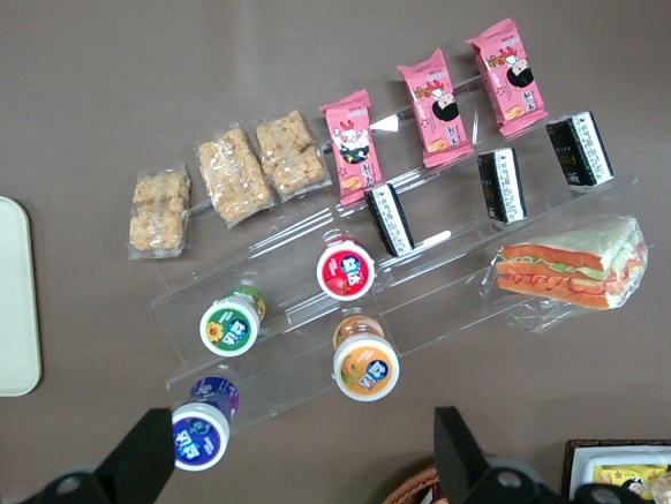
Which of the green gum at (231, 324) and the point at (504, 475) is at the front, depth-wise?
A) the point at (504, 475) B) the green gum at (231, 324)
A
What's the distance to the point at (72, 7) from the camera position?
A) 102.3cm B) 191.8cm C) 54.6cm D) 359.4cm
C
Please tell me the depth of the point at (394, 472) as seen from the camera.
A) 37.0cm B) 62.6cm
B
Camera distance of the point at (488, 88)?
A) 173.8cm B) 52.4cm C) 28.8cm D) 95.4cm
B
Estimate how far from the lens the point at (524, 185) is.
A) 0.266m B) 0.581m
B
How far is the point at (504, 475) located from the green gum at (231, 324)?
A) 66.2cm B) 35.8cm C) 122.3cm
B
